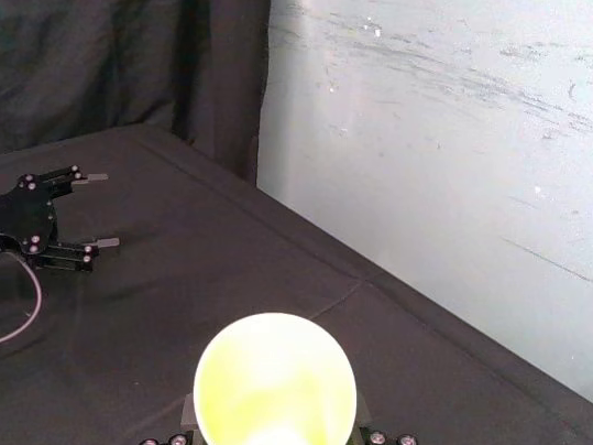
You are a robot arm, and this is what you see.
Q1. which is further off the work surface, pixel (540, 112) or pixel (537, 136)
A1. Pixel (540, 112)

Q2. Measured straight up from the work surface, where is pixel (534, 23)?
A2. About 9.0 inches

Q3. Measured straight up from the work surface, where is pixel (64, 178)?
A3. About 5.2 inches

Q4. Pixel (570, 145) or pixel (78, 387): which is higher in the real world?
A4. Pixel (570, 145)

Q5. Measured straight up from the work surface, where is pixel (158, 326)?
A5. About 0.0 inches

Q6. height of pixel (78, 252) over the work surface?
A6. About 4.0 inches

